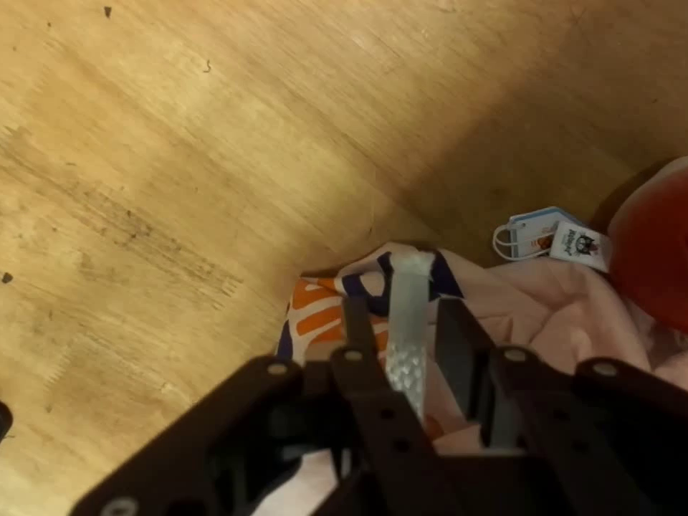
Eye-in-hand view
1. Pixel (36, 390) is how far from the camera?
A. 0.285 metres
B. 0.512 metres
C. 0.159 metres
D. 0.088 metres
A. 0.285 metres
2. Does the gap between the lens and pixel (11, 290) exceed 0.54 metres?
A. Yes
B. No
B. No
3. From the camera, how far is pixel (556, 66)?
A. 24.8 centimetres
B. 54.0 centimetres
A. 24.8 centimetres
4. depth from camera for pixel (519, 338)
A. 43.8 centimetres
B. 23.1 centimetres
B. 23.1 centimetres
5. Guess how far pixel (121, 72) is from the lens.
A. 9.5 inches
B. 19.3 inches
A. 9.5 inches
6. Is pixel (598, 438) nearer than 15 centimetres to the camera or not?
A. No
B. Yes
B. Yes
